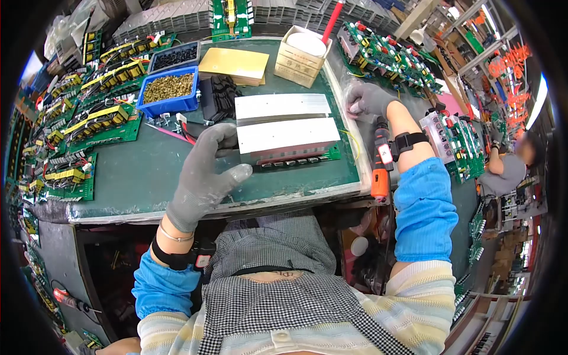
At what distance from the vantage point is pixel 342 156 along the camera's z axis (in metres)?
0.398

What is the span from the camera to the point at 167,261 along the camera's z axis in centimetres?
22.5

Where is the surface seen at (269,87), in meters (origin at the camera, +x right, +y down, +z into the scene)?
(-0.032, -0.216, 0.414)

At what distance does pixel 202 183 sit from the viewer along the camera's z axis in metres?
0.219

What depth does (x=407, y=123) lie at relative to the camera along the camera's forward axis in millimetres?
274

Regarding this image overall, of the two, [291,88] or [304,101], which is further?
[291,88]

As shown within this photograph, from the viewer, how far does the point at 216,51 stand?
1.206ft

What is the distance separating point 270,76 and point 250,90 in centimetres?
7.7

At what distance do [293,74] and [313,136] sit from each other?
0.216 meters

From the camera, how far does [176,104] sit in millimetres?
345

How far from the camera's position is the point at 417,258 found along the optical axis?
0.188 m

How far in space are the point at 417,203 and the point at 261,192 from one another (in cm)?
28.0

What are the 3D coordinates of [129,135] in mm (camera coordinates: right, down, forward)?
(-364, -94, 310)

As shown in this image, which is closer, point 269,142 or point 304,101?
point 269,142

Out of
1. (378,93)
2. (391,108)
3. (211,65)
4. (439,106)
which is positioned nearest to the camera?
(391,108)

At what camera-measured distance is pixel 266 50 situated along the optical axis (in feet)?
1.431

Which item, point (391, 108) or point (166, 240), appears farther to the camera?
point (391, 108)

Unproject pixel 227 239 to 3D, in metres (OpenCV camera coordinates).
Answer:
(-0.153, 0.177, 0.464)

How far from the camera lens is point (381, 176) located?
354mm

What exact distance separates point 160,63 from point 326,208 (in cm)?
86.1

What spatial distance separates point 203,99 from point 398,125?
41.2cm

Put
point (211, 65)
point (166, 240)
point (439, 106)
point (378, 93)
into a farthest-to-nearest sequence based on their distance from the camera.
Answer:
point (439, 106) → point (211, 65) → point (378, 93) → point (166, 240)

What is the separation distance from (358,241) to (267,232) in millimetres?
509
